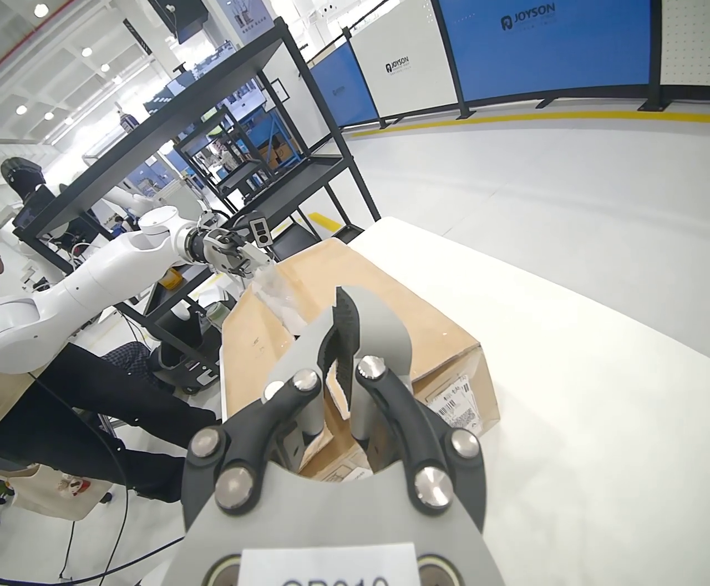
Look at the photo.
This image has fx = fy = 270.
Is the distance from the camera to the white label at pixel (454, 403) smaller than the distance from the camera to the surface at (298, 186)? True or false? True
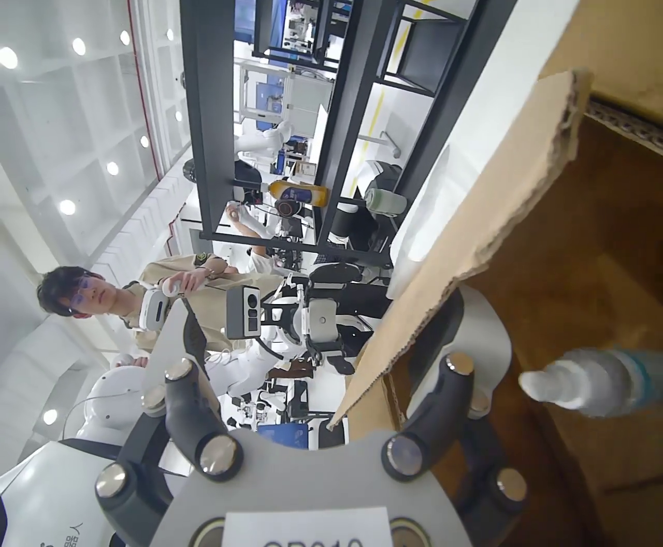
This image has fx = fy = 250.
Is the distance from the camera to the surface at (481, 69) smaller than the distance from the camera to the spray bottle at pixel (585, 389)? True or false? False
